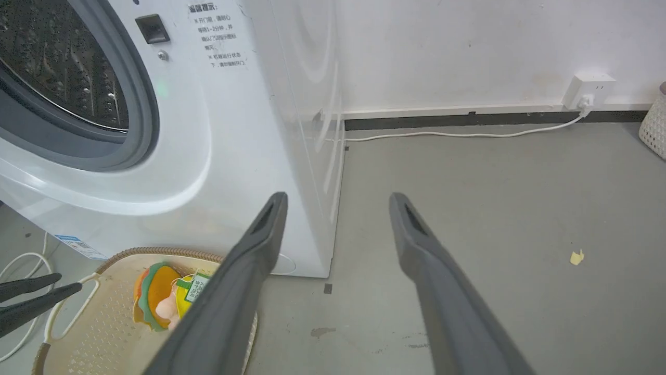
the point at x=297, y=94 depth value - 30.1 cm
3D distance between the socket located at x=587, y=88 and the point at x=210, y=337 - 99.9 cm
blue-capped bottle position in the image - not in view
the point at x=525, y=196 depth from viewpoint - 61.4 cm
